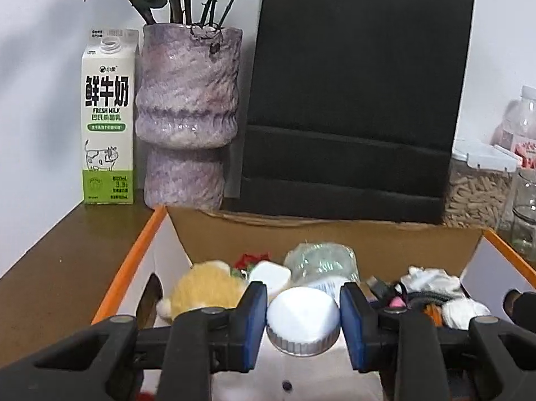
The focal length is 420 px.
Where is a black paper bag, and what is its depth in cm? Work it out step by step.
Pixel: (356, 94)
Endpoints: (250, 85), (459, 111)
Span in the image = √((459 − 250)² + (111 − 85)²) = 211 px
Physical span ≈ 25.4 cm
Distance = focal length × physical span / span in the image = 420 × 25.4 / 211 = 50.6 cm
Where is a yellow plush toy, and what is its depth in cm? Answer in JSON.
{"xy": [202, 291], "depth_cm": 29.2}
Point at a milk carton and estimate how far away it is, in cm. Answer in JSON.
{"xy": [109, 119], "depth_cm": 50.0}
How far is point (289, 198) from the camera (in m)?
0.522
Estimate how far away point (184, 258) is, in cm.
38.9
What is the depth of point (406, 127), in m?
0.498
